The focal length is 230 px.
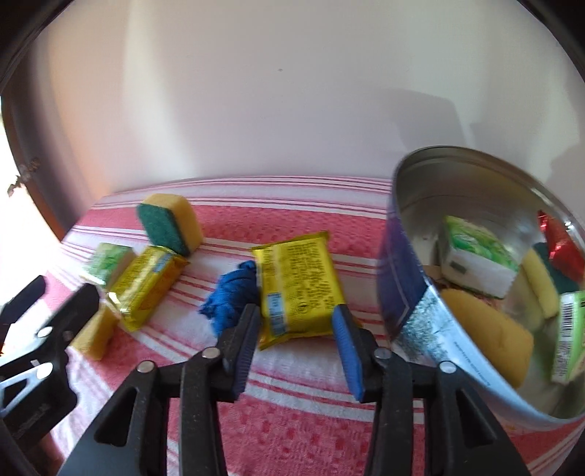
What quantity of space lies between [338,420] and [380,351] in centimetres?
6.1

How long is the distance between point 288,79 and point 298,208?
14.9cm

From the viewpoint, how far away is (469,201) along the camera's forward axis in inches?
6.67

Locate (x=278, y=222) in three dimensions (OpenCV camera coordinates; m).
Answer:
(-0.014, -0.030, 0.218)

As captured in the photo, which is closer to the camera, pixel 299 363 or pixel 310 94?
pixel 299 363

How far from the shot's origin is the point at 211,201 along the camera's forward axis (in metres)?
0.264

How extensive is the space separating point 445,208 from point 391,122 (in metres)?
0.111

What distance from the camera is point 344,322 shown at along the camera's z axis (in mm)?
97

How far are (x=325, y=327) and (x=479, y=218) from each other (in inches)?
7.58

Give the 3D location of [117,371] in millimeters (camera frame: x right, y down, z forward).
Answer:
(-144, 97, 122)

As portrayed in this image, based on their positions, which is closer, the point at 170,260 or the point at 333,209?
the point at 170,260

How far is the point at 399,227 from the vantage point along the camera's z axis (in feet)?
0.323

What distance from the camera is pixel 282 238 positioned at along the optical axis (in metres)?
0.202

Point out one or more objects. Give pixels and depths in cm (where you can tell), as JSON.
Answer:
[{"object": "yellow packet", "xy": [298, 289], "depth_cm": 14.0}, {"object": "round tin", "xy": [410, 293]}, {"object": "crumpled blue cloth", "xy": [232, 295], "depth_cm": 13.5}]

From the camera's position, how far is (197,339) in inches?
5.56

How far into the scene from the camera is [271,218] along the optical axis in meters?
0.225

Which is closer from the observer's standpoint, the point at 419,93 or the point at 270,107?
the point at 419,93

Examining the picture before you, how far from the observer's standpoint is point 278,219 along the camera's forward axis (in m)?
0.221
